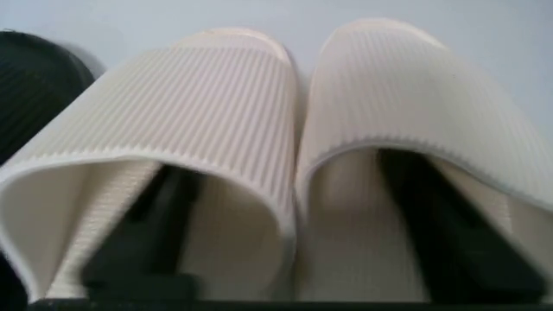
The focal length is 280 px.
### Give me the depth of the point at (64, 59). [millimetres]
The point at (64, 59) is at a depth of 158 mm.

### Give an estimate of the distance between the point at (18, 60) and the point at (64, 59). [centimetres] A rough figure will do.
The vector from the point at (18, 60) to the point at (64, 59) has a length of 2 cm.

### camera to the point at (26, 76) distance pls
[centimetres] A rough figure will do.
The estimated depth of the point at (26, 76) from the camera is 15 cm.

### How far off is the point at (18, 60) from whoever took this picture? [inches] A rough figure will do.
The point at (18, 60) is at a depth of 6 in.

